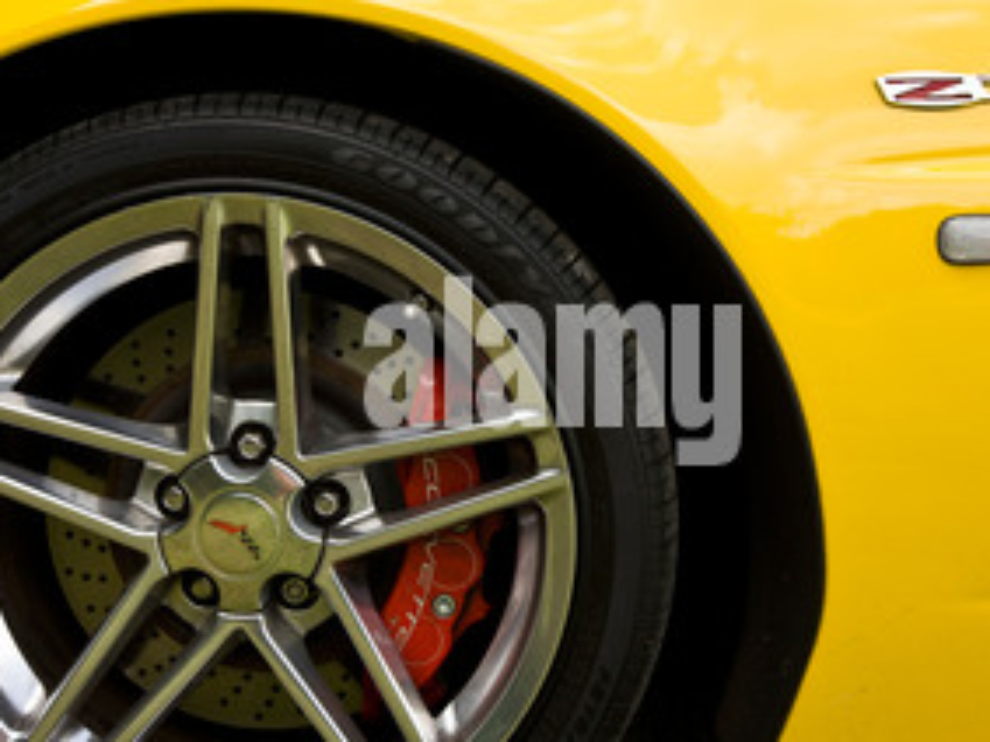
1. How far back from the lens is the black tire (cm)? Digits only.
132
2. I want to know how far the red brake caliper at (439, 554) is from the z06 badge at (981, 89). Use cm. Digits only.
54
